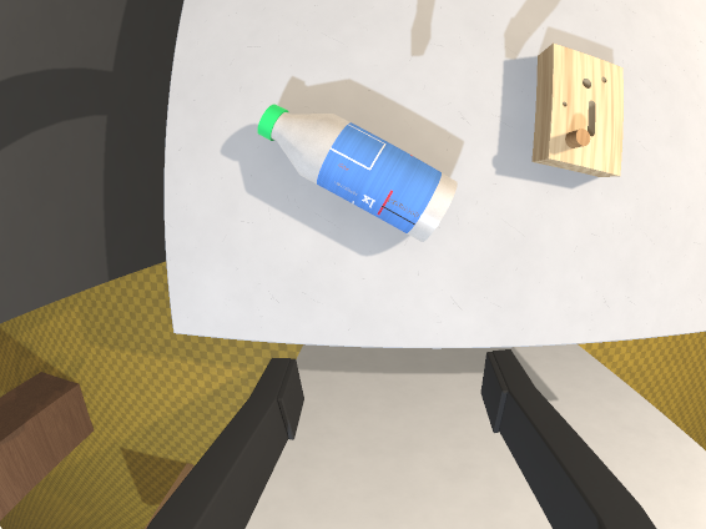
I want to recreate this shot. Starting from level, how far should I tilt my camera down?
79 deg

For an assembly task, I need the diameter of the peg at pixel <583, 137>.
0.015 metres

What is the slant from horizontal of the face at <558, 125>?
1 deg

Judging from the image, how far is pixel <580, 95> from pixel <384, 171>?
0.200 metres

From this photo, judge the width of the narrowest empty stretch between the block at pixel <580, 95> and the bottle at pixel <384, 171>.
0.087 metres

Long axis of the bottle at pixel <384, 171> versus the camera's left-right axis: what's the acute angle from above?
28 deg

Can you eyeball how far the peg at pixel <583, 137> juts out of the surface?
0.020 metres

